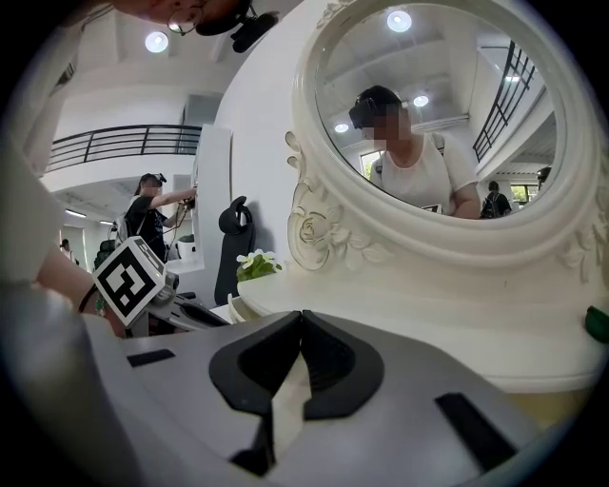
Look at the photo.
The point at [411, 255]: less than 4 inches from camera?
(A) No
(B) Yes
(A) No
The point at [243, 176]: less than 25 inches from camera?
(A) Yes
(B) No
(B) No
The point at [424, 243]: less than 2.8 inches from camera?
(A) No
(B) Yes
(A) No
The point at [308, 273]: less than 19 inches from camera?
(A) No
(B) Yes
(B) Yes
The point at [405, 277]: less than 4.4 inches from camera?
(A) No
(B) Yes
(A) No
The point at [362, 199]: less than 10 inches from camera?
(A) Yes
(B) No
(A) Yes
